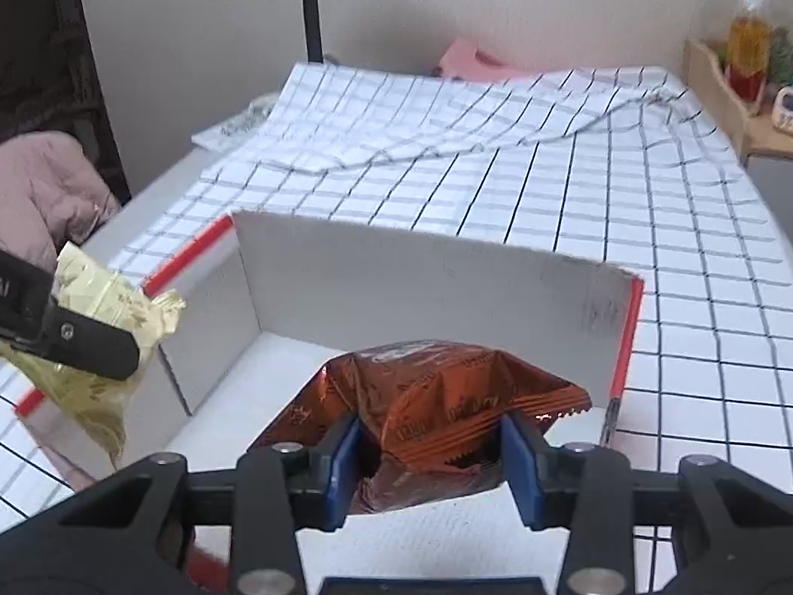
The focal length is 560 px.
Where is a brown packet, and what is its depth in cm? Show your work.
Position in the image: (439, 398)
Edges: (408, 343), (437, 500)
Apparent size = sqrt((437 - 408)^2 + (500 - 343)^2) = 160 px
Real size: about 3.9 cm
Distance = focal length * real size / apparent size = 560 * 3.9 / 160 = 13.7 cm
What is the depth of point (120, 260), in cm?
53.8
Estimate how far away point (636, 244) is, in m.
0.502
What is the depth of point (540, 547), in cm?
27.1
